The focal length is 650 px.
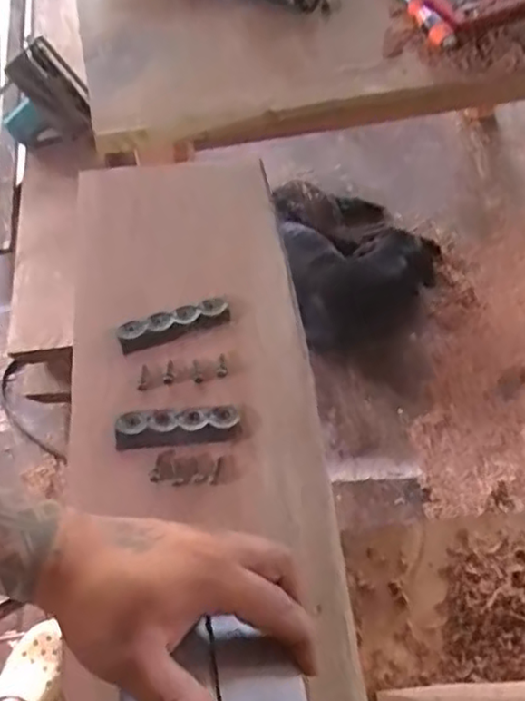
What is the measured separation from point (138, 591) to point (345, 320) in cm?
134.9

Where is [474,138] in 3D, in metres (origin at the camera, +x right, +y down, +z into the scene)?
(0.697, -0.699, 2.181)

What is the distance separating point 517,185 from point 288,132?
1.32m

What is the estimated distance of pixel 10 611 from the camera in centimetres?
131.7

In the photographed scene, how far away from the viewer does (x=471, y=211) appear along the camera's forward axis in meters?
2.02

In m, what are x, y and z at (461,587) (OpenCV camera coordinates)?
(0.179, 0.214, 0.600)

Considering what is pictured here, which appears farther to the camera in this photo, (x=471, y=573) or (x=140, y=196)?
(x=140, y=196)

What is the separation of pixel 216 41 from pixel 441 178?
1254mm

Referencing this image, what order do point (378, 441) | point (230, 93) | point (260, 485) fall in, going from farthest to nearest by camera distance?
1. point (378, 441)
2. point (230, 93)
3. point (260, 485)

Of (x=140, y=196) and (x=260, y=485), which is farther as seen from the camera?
(x=140, y=196)

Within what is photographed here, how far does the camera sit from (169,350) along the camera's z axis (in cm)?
60.2

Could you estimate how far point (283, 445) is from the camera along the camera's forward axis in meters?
0.56

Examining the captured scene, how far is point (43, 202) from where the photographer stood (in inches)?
62.02

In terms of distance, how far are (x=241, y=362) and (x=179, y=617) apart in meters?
0.30

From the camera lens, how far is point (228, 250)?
0.71m

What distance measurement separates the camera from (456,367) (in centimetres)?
166.2

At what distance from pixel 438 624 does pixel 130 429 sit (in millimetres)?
323

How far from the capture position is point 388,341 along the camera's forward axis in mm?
1683

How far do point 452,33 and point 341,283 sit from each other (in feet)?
2.14

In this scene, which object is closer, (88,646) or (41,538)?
(88,646)

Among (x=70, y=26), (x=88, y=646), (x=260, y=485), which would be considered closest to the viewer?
(x=88, y=646)

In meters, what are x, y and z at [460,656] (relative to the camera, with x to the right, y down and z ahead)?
(0.170, 0.263, 0.574)

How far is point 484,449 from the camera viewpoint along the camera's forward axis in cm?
155.0
